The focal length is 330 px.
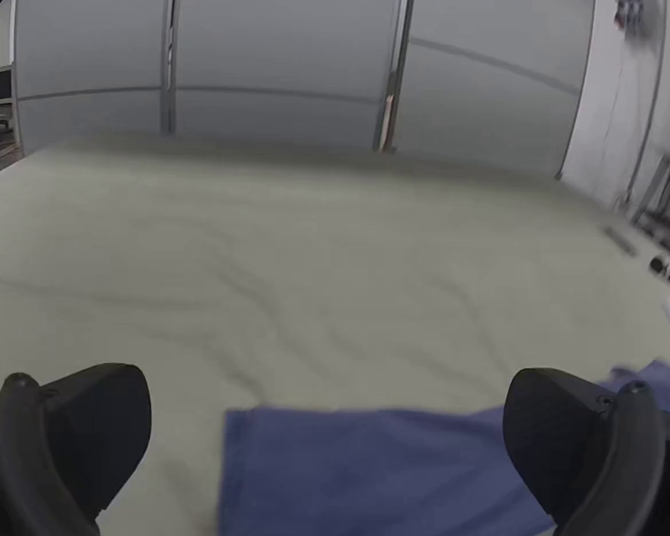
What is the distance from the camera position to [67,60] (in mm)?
967

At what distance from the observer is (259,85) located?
4.030 feet

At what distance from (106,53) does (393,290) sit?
1.582 m

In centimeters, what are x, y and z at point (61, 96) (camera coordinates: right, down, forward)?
(-135.9, -77.5, 106.3)

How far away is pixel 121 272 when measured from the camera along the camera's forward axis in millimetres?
385

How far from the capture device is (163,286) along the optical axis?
1.256 ft

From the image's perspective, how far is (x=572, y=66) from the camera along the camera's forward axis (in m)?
1.283

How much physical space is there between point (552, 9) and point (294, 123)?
154.9 centimetres

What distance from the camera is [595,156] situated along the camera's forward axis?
1.896 meters

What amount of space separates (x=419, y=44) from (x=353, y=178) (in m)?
0.926

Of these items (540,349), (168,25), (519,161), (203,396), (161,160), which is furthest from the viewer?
(519,161)

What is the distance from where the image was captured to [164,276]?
39.7cm

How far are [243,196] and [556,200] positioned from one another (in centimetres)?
95.9

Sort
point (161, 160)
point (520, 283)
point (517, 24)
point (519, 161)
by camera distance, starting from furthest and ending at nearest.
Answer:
point (519, 161) → point (517, 24) → point (161, 160) → point (520, 283)

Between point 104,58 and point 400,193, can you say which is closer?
point 400,193

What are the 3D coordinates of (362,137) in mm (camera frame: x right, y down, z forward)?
(131, -607, 1429)

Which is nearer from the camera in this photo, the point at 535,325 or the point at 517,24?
the point at 535,325

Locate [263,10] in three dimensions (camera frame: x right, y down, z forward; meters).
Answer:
(-0.300, -1.057, 1.036)

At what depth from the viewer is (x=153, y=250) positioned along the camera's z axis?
43.5 cm

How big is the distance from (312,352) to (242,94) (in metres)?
1.286

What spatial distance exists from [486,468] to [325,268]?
0.327 metres

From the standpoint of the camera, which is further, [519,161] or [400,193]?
[519,161]

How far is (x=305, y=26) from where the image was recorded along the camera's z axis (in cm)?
110.0
